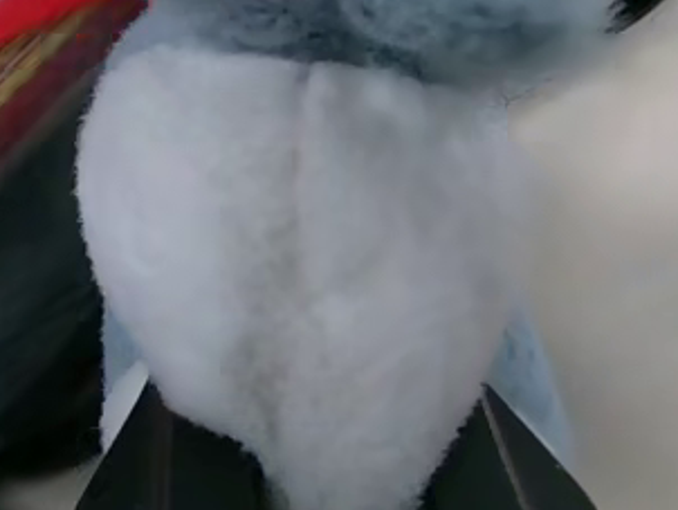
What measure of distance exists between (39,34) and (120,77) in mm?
155

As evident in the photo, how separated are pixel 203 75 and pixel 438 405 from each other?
2.9 cm

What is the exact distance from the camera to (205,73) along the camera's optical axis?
63 millimetres

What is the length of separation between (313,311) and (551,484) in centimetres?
2.1

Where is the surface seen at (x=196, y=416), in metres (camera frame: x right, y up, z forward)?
(-0.010, -0.012, 0.064)

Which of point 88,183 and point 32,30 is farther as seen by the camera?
point 32,30

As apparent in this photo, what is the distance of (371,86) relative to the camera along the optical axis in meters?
0.063

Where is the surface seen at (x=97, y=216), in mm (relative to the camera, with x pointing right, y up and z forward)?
(-18, 3, 64)

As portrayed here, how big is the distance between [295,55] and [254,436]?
1.08 inches

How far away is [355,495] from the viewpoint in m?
0.062

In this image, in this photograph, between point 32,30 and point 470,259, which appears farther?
point 32,30

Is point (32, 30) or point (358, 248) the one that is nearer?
point (358, 248)

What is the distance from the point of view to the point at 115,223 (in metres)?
0.063

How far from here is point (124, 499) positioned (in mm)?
60

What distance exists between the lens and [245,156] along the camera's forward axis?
0.198ft

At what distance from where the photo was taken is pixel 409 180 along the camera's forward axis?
2.44 inches

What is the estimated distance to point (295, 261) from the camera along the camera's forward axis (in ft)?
0.198

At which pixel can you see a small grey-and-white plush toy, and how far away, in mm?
(308, 216), 60 mm
